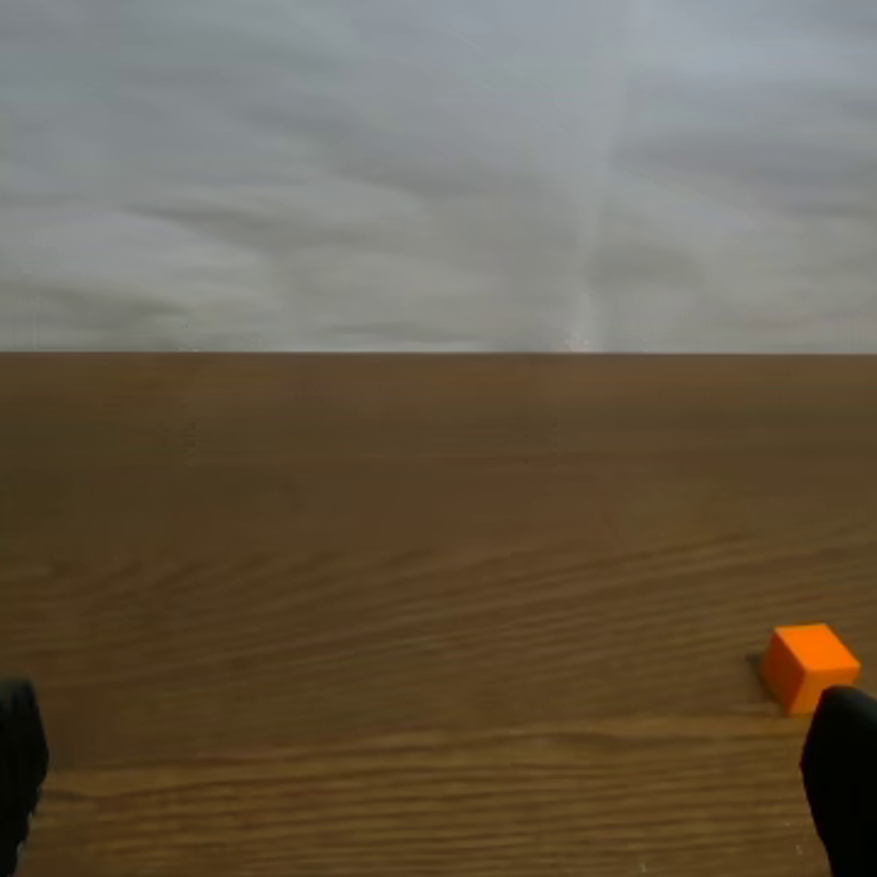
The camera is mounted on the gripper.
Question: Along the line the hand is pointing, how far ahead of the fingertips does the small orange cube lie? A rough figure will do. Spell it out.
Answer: Nineteen centimetres

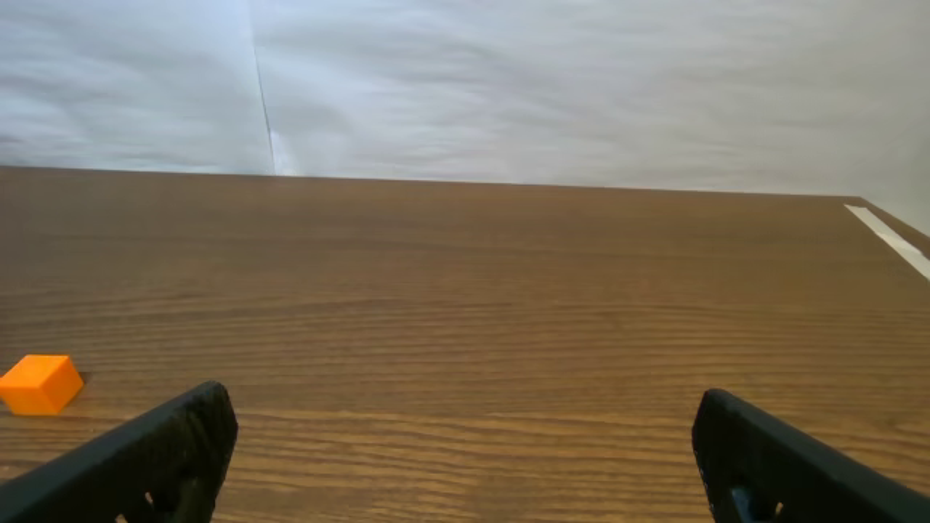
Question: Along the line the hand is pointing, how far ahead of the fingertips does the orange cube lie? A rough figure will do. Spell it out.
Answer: Fourteen centimetres

